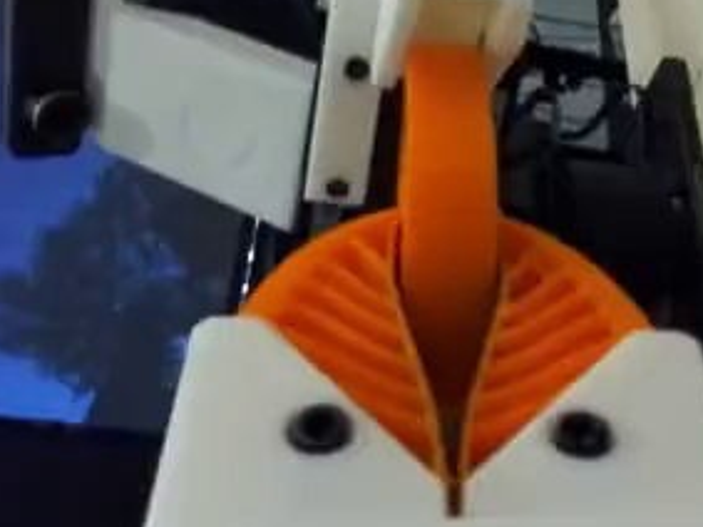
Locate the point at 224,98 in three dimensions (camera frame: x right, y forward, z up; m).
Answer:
(-0.043, 0.314, 0.057)

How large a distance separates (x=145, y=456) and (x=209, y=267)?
71.2cm

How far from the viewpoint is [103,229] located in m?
2.50

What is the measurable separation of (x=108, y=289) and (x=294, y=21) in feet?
7.19

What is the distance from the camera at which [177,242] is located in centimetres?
251.8

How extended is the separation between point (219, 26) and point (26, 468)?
1.69m

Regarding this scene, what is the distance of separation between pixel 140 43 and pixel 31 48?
3.9 centimetres

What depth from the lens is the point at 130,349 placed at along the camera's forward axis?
7.911 feet

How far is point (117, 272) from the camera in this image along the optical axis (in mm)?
2473

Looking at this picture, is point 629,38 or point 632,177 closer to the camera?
point 632,177

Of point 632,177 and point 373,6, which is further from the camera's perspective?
point 632,177

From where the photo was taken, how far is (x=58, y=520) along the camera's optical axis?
181.7 centimetres

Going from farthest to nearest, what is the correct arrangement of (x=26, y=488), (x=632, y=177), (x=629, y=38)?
1. (x=26, y=488)
2. (x=629, y=38)
3. (x=632, y=177)

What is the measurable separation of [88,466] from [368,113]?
5.732 feet

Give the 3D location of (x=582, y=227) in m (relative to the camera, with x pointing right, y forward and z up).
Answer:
(0.107, 0.416, 0.017)

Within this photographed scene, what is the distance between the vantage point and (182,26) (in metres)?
0.32

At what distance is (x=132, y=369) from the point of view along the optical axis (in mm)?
2396

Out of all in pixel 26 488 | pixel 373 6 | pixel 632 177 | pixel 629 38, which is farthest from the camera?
pixel 26 488

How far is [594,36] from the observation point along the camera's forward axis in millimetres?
2269

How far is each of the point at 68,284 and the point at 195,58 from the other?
7.346 ft

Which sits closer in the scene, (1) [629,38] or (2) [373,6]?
(2) [373,6]

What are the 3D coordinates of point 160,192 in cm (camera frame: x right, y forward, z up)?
(-52.5, 255.9, 19.9)

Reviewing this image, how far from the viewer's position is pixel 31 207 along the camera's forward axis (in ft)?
8.21
